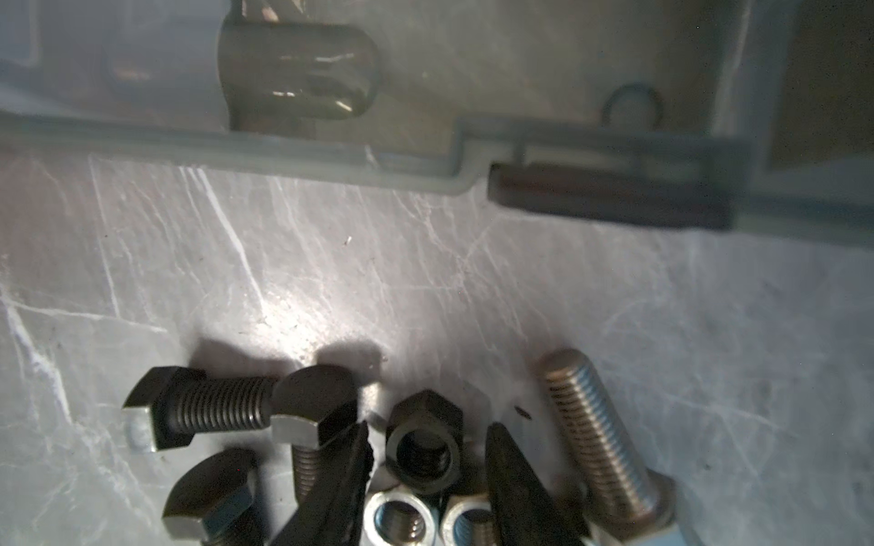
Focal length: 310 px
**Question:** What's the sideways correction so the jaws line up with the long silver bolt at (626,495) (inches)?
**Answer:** The lateral move that lines the hand up with the long silver bolt at (626,495) is 2.1 in right.

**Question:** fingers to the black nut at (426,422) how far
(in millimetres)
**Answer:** Straight-line range from the fingertips to the black nut at (426,422): 8 mm.

